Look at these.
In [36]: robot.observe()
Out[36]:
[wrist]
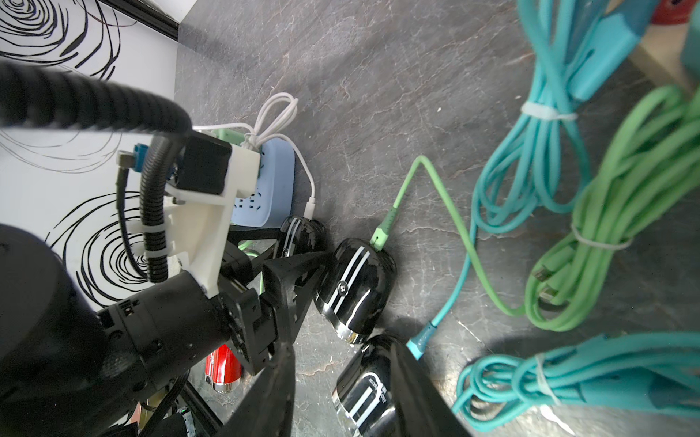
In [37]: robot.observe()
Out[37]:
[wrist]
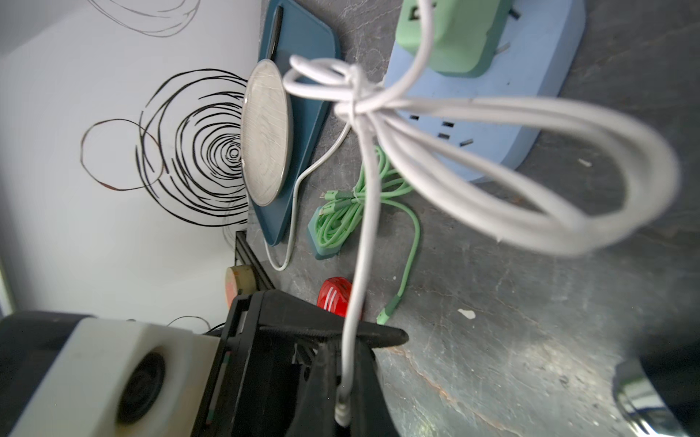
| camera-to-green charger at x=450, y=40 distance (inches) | 4.1 |
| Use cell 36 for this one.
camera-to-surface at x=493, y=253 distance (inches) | 6.1 |
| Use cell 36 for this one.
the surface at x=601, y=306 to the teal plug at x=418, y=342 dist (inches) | 3.8 |
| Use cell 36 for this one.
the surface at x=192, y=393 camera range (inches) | 16.3 |
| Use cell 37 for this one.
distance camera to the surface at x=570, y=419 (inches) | 5.3 |
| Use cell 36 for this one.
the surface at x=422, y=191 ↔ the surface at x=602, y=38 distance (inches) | 4.4 |
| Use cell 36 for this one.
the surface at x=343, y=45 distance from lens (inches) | 9.5 |
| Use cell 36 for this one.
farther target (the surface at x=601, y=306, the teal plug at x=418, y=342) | teal plug at x=418, y=342 |
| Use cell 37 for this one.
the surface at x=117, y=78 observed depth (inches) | 15.5 |
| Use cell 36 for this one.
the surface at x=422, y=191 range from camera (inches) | 7.3 |
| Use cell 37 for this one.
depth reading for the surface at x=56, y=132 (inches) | 14.7 |
